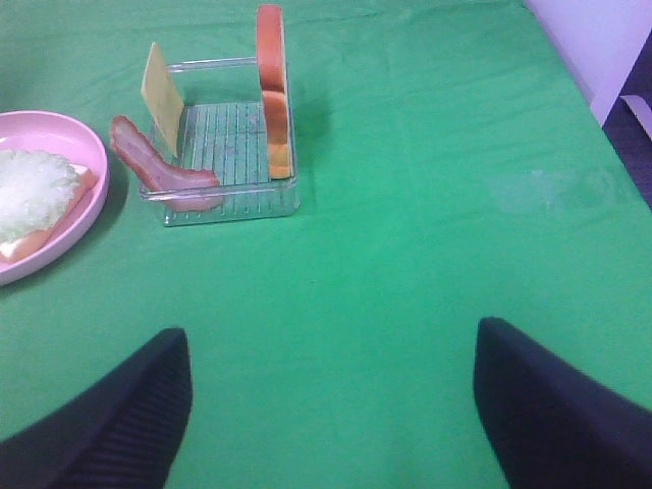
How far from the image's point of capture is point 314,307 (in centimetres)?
40.0

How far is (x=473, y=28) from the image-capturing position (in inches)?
25.59

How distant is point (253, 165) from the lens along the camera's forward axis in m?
0.50

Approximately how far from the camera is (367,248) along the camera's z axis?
17.12 inches

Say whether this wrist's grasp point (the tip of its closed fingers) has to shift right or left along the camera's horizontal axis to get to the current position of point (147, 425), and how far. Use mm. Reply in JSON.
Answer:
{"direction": "left", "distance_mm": 33}

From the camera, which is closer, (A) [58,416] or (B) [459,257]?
(A) [58,416]

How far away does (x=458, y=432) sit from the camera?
337 mm

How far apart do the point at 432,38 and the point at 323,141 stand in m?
0.23

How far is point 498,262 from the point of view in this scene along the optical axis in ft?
1.38

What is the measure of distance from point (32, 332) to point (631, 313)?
1.493 feet

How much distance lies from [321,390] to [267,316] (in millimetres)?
73

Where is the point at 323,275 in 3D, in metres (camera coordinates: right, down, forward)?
(-0.002, 0.041, 0.418)

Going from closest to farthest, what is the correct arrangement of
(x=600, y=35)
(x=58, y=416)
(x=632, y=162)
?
1. (x=58, y=416)
2. (x=600, y=35)
3. (x=632, y=162)

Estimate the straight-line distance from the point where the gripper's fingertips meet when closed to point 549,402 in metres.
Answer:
0.05

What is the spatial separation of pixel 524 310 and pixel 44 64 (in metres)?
0.60

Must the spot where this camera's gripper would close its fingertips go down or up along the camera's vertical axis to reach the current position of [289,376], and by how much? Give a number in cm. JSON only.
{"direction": "down", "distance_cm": 7.6}

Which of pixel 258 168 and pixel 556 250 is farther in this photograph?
pixel 258 168

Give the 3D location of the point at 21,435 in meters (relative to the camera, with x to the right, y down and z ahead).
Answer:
(-0.045, 0.031, 0.076)

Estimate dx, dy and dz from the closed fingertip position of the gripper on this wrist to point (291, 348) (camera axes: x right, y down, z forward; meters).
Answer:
(-0.026, 0.060, 0.258)

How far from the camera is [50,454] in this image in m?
0.07

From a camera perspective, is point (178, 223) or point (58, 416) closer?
point (58, 416)

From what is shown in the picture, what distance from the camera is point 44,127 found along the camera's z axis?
0.52 meters

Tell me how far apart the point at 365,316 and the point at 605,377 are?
6.76 inches

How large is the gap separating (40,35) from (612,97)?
2.346 ft

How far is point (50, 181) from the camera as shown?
45.5 cm

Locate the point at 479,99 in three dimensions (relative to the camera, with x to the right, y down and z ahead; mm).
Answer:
(167, -139, 559)

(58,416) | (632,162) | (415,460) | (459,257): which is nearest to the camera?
(58,416)
